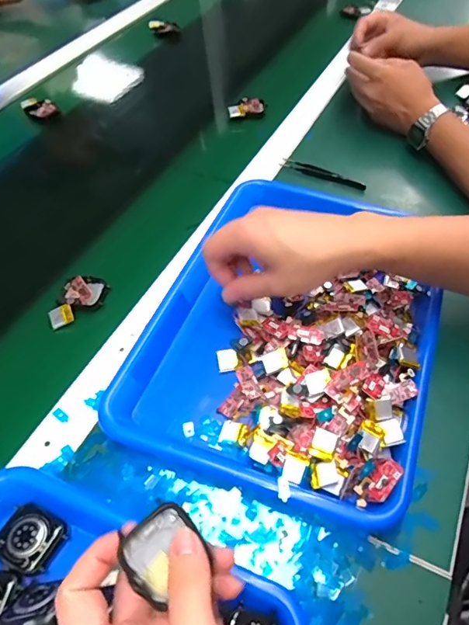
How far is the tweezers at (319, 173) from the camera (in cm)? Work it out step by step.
Opposite edges: (284, 162), (366, 186)
Physical size parallel to the image plane ≈ 11.3 cm
Size in pixels = sqrt((366 - 284)^2 + (186 - 162)^2) = 85 px
Focal length ≈ 430 px
Distance from the camera = focal length * physical size / size in pixels = 430 * 11.3 / 85 = 57.2 cm
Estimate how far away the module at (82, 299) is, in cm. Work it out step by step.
Opposite edges: (47, 316), (106, 283)
Physical size parallel to the image plane ≈ 6.8 cm
Size in pixels = sqrt((106 - 47)^2 + (316 - 283)^2) = 68 px
Distance from the camera = focal length * physical size / size in pixels = 430 * 6.8 / 68 = 43.0 cm
